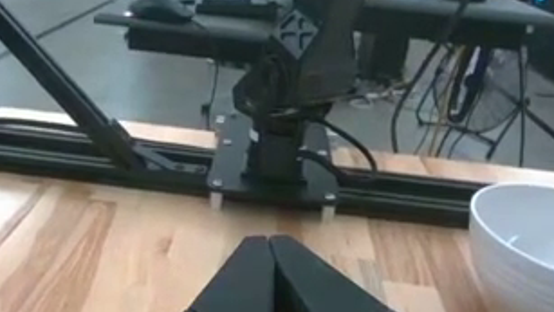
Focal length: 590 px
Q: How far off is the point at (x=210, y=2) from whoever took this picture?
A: 1.105 metres
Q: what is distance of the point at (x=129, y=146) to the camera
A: 0.557 metres
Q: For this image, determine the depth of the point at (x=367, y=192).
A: 0.592 metres
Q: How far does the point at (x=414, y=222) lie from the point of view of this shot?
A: 0.581 metres
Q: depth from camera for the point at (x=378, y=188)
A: 0.606 metres
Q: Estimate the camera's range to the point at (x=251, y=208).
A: 0.563 metres
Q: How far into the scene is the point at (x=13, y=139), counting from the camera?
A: 0.591 metres
